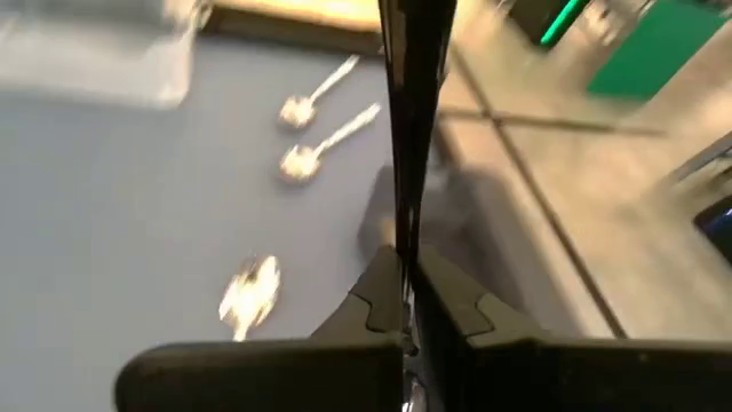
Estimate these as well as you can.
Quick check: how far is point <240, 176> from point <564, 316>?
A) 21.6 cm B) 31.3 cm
B
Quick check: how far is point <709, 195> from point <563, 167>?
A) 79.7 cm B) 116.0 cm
B
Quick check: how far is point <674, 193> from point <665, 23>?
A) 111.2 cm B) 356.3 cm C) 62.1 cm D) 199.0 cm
A
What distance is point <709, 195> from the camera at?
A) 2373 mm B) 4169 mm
A
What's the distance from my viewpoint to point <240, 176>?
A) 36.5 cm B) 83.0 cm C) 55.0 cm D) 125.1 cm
A
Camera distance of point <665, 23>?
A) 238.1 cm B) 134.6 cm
A
